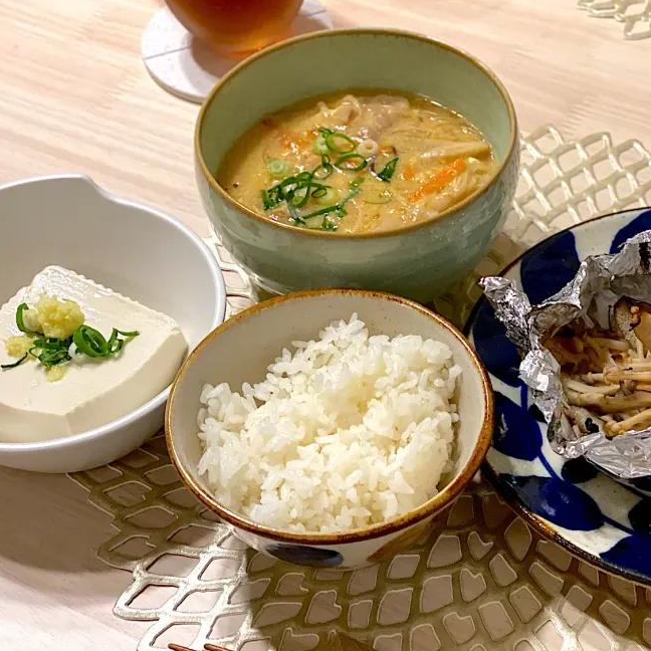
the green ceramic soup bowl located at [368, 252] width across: 13.1 centimetres
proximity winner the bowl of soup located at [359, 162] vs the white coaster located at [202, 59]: the bowl of soup
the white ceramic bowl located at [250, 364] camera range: 49.9 centimetres
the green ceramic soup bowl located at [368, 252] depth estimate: 49.3 centimetres
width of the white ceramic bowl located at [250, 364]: 11.7 centimetres
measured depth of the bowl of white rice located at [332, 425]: 47.4 centimetres
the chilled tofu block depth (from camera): 49.8 centimetres
